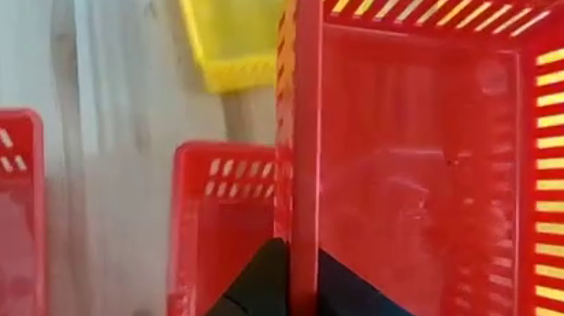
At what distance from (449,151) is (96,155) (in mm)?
195

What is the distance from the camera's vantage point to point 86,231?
244 mm

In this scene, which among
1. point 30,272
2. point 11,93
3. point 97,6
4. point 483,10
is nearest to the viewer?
point 483,10

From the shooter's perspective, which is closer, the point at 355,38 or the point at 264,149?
the point at 355,38

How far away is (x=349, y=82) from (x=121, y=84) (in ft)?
0.544

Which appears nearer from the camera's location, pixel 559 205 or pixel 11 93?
pixel 559 205

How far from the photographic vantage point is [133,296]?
0.780 feet

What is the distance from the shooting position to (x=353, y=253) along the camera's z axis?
0.177 m

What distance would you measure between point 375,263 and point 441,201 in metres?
0.039

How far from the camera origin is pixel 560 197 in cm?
19.2

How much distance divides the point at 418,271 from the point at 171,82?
19.5 cm

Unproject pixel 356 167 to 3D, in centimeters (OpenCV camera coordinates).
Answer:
(2.9, 0.4, 18.1)

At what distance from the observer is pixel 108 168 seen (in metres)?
0.261

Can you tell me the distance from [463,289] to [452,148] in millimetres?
60

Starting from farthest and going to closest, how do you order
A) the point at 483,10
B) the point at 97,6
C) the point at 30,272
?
the point at 97,6, the point at 30,272, the point at 483,10

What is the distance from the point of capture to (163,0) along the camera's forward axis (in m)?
0.316

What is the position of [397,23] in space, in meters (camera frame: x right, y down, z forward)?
(0.047, -0.054, 0.188)

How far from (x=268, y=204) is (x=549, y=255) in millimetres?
148

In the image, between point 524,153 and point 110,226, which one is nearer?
point 524,153

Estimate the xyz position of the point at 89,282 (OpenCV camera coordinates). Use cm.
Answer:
(-10.7, 6.9, 23.4)

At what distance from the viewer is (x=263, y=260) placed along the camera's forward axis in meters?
0.090

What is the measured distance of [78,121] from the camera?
26.7cm

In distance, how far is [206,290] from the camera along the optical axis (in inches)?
9.79
